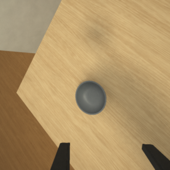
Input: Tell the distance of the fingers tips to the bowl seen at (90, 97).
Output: 244 mm.
